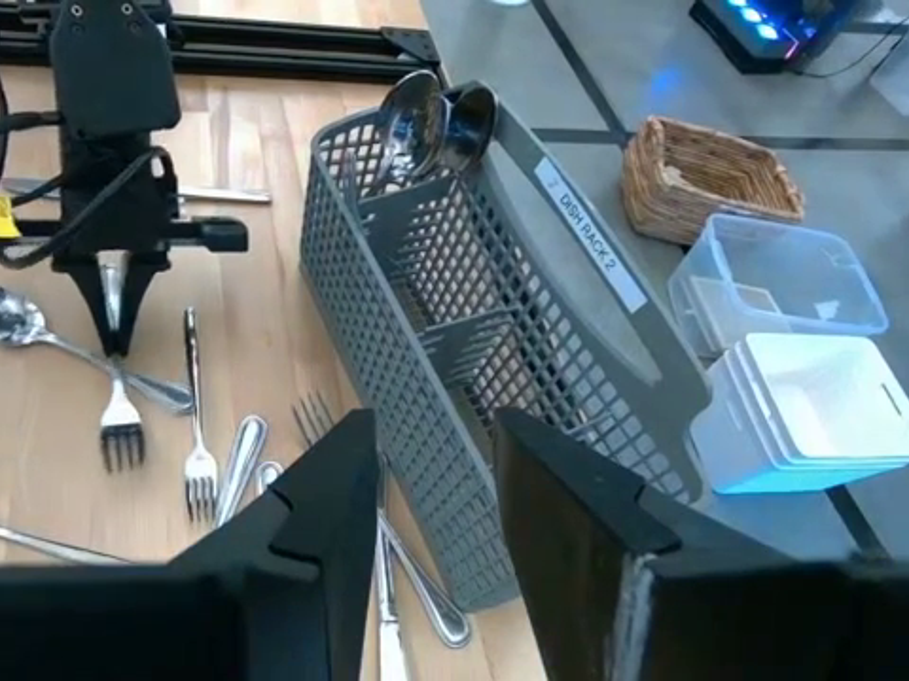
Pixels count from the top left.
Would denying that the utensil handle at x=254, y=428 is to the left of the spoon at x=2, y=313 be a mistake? no
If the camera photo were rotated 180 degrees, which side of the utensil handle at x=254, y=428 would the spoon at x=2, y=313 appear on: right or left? right
